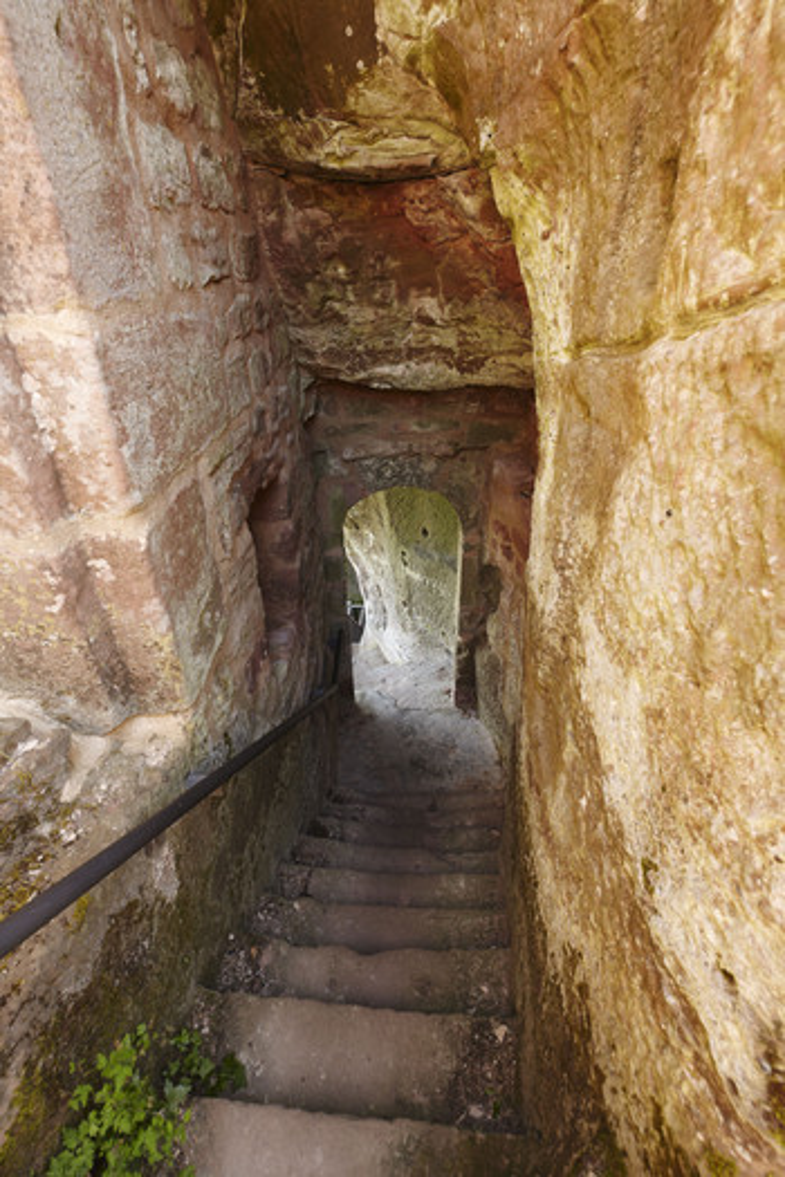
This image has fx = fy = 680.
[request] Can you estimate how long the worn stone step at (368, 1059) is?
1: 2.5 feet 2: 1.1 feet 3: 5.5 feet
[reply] 1
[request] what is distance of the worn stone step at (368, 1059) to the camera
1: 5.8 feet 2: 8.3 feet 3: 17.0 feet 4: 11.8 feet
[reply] 1
